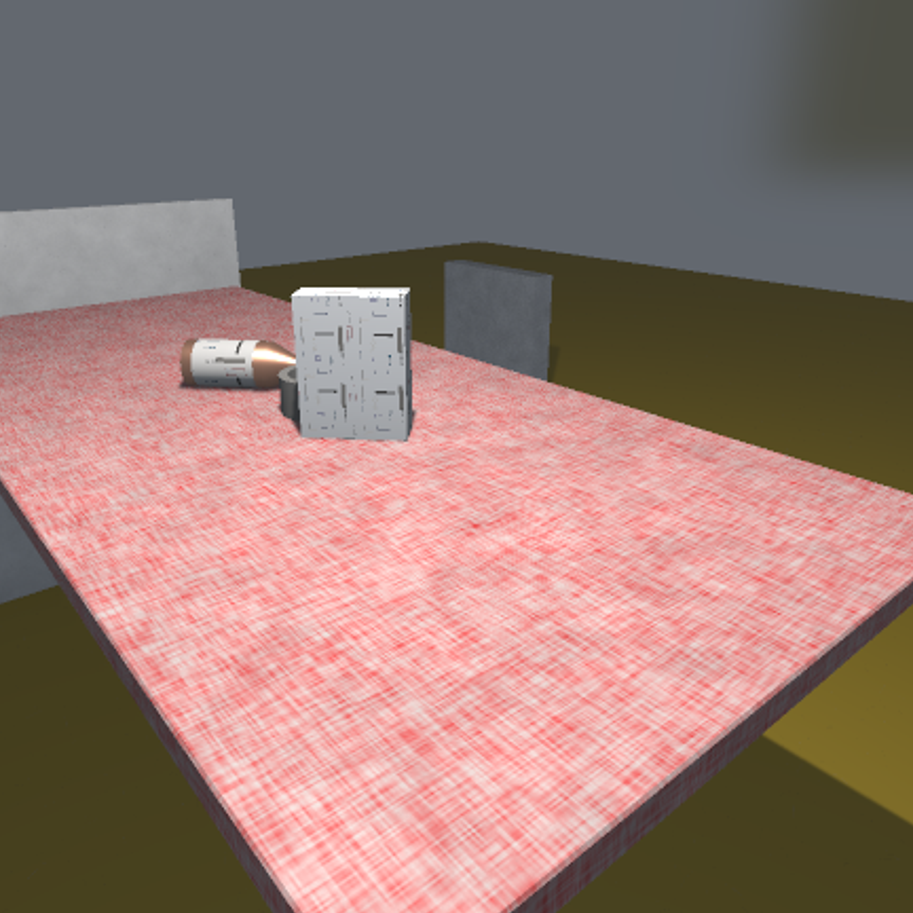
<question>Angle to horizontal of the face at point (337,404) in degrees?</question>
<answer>90 degrees.</answer>
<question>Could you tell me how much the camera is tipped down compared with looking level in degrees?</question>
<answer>23 degrees.</answer>
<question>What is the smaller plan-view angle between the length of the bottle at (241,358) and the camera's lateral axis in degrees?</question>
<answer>6 degrees.</answer>
